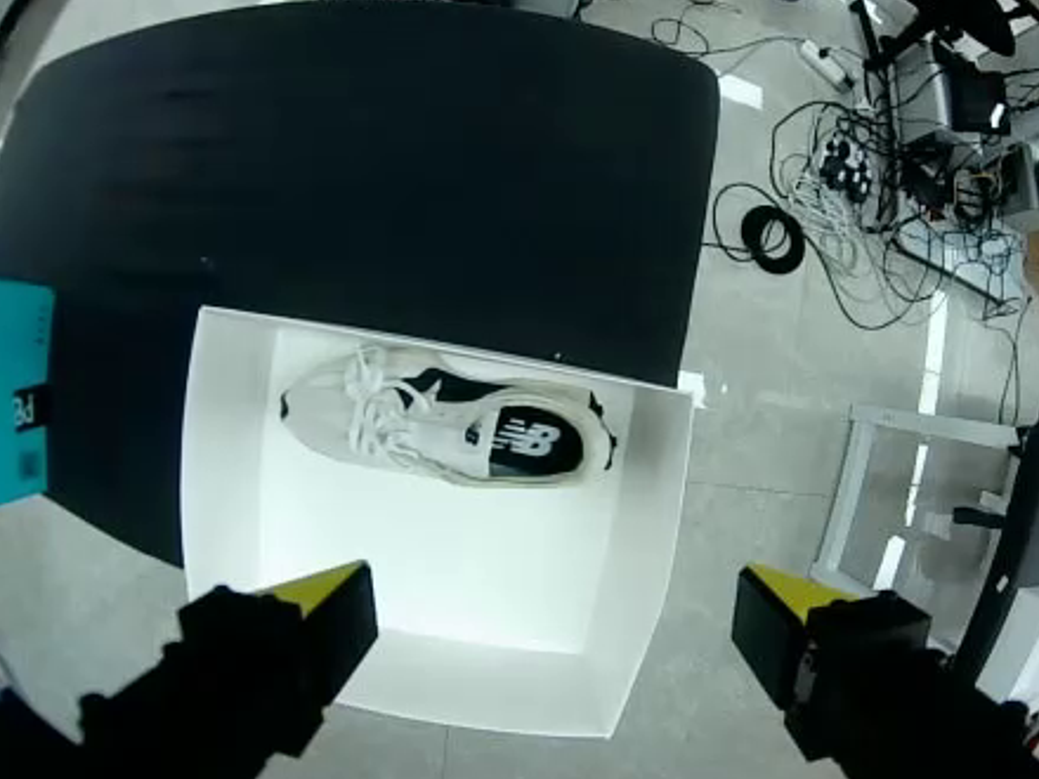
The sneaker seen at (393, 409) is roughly 3.3 in across.
